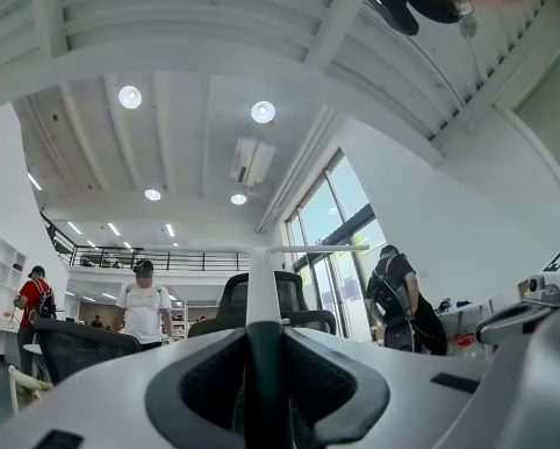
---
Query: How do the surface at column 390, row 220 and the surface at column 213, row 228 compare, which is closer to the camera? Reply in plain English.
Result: For the surface at column 390, row 220 versus the surface at column 213, row 228, closer to the camera is the surface at column 390, row 220.
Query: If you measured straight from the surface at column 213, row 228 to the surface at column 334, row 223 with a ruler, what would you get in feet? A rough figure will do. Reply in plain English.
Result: Taking depth into account, the surface at column 213, row 228 and the surface at column 334, row 223 are 13 ft apart.
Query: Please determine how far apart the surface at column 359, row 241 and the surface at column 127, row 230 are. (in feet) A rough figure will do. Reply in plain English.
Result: From the surface at column 359, row 241 to the surface at column 127, row 230 it is 23 ft.
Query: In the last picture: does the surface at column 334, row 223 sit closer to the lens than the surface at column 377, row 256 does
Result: no
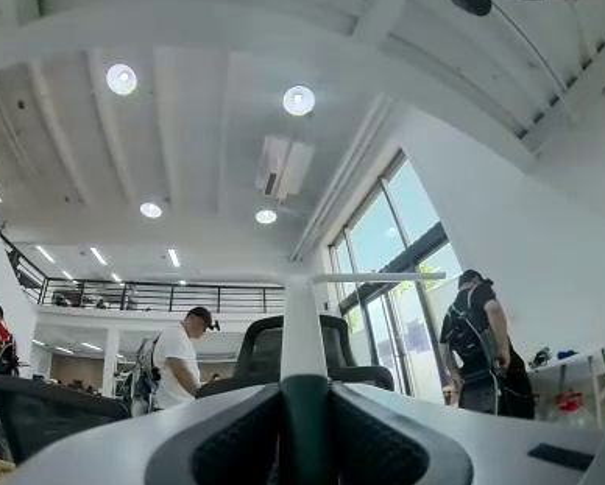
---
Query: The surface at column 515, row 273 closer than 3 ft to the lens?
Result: no
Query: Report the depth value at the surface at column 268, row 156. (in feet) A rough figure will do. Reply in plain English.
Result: From the lens, the surface at column 268, row 156 is about 15 ft away.
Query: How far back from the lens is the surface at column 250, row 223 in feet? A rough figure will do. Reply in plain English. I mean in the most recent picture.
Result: The distance between the lens and the surface at column 250, row 223 is 21 ft.
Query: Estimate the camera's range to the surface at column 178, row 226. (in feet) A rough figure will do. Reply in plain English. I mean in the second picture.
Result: From where the picture was taken, the surface at column 178, row 226 is about 19 ft away.
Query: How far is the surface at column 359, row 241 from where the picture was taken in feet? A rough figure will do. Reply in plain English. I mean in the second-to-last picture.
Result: The camera depth at the surface at column 359, row 241 is 12 ft.
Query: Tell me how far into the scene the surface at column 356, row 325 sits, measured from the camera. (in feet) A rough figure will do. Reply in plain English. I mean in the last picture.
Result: From the lens, the surface at column 356, row 325 is about 16 ft away.
